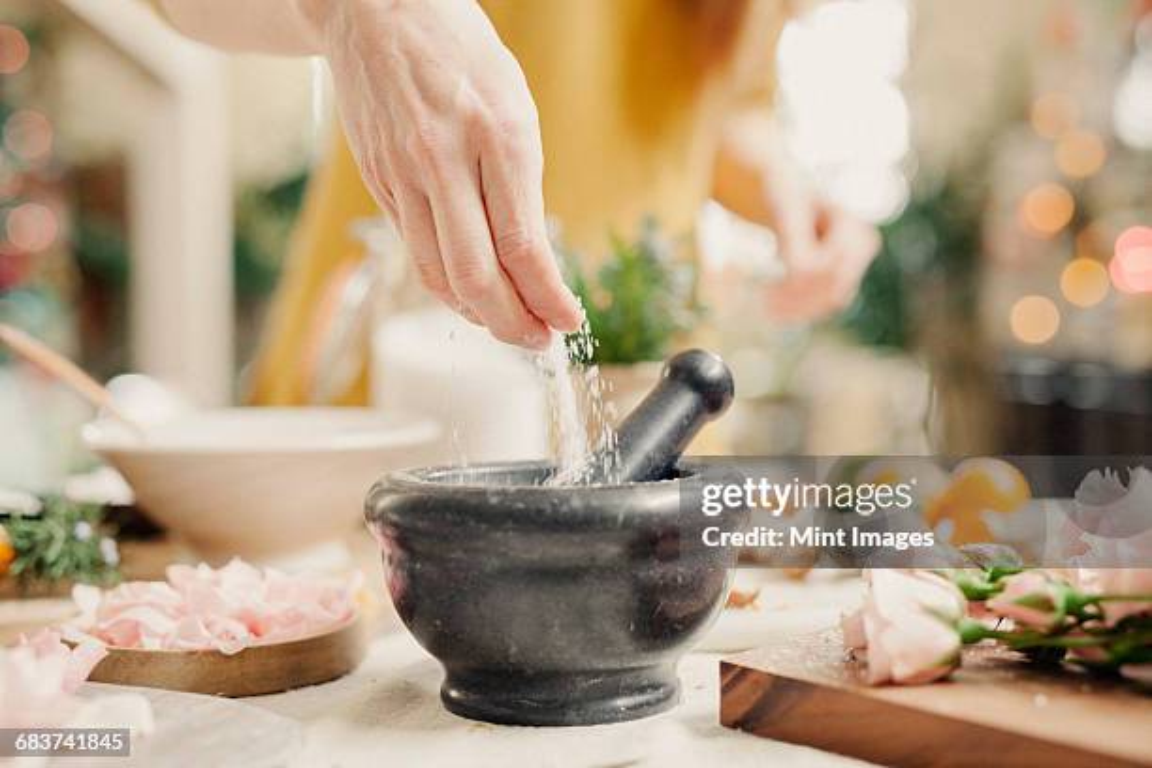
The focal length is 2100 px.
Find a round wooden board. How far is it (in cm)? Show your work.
Pixel: (240, 665)
Opposite edges: (89, 678), (362, 656)
Size in the image = √((362 - 89)² + (678 - 656)²) = 274 px
Actual size ≈ 10.9 cm
Distance from the camera = focal length · actual size / size in the image = 2100 · 10.9 / 274 = 83.5 cm
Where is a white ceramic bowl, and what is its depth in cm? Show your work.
Pixel: (260, 473)
Opposite edges: (98, 454), (426, 458)
Size in the image = √((426 - 98)² + (458 - 454)²) = 328 px
Actual size ≈ 16.6 cm
Distance from the camera = focal length · actual size / size in the image = 2100 · 16.6 / 328 = 106.3 cm
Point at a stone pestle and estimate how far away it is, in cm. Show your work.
Pixel: (665, 422)
Opposite edges: (595, 484), (723, 362)
Size in the image = √((723 - 595)² + (484 - 362)²) = 177 px
Actual size ≈ 7.3 cm
Distance from the camera = focal length · actual size / size in the image = 2100 · 7.3 / 177 = 86.6 cm
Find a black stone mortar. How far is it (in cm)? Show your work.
Pixel: (561, 571)
Opposite edges: (418, 639), (746, 511)
Size in the image = √((746 - 418)² + (639 - 511)²) = 352 px
Actual size ≈ 13.2 cm
Distance from the camera = focal length · actual size / size in the image = 2100 · 13.2 / 352 = 78.8 cm
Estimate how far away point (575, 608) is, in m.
0.783
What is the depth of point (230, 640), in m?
0.834
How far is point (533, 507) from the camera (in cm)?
77.2
